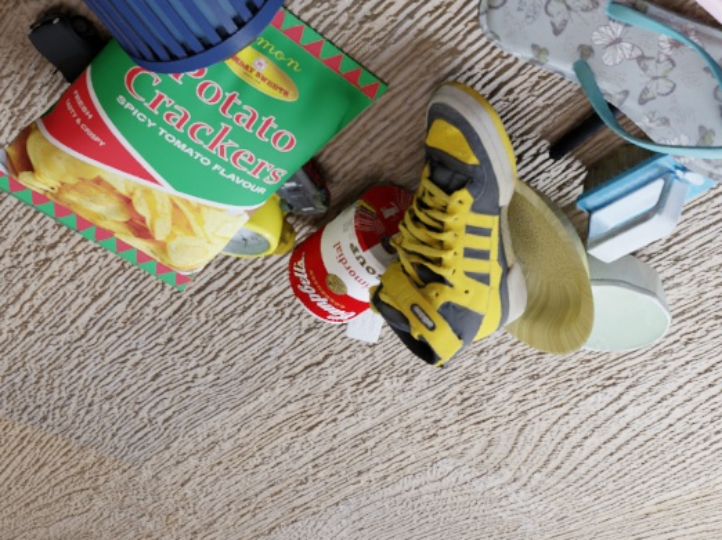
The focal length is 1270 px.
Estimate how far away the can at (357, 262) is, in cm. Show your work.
Edge pixels: (391, 184), (324, 321)
Real size parallel to the image plane ≈ 13.3 cm
Size in the image = √((391 - 324)² + (321 - 184)²) = 153 px
Depth = focal length × real size / size in the image = 1270 × 13.3 / 153 = 110.4 cm
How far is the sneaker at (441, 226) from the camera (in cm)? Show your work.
Edge pixels: (495, 110), (421, 359)
Real size parallel to the image plane ≈ 20.4 cm
Size in the image = √((495 - 421)² + (359 - 110)²) = 260 px
Depth = focal length × real size / size in the image = 1270 × 20.4 / 260 = 99.6 cm
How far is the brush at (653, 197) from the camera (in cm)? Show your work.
Edge pixels: (671, 156), (587, 252)
Real size parallel to the image plane ≈ 9.9 cm
Size in the image = √((671 - 587)² + (252 - 156)²) = 128 px
Depth = focal length × real size / size in the image = 1270 × 9.9 / 128 = 98.2 cm
